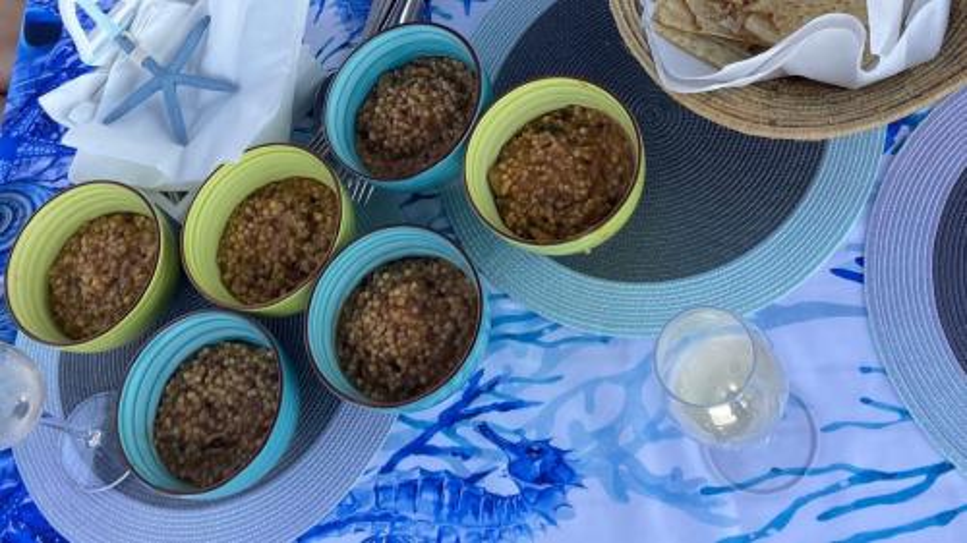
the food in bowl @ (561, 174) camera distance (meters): 1.21
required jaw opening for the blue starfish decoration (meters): 0.10
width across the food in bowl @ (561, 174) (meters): 0.12
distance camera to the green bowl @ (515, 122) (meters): 1.23
